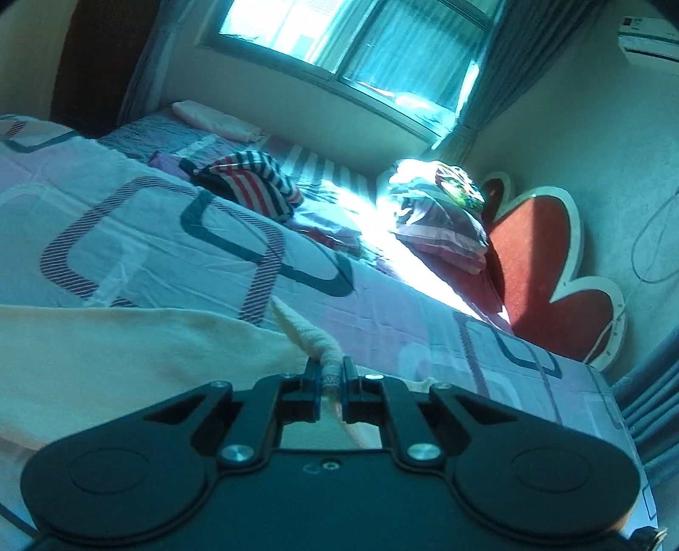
Distance of point [377, 174] from the lens? Give it in meters. Roughly is fine. Return JSON.
Answer:
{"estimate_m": 1.9}
Report the depth value at point [380, 151]. Give it in meters. Roughly is fine. Return JSON.
Answer:
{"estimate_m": 1.8}
Quick one: depth of point [332, 118]? Give it in meters. Roughly is fine. Return JSON.
Answer:
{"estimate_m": 1.7}
How far away does point [98, 384] sit from the point where this was shot? Give it in meters. Roughly is fine. Return JSON.
Answer:
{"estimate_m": 0.2}
Calculate the distance from point [381, 19] to point [98, 384]. Give it in meters. Roughly is fine. Return JSON.
Answer:
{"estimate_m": 2.1}
depth of point [166, 57]
Give it in meters. Roughly is fine. Return JSON.
Answer:
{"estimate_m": 1.3}
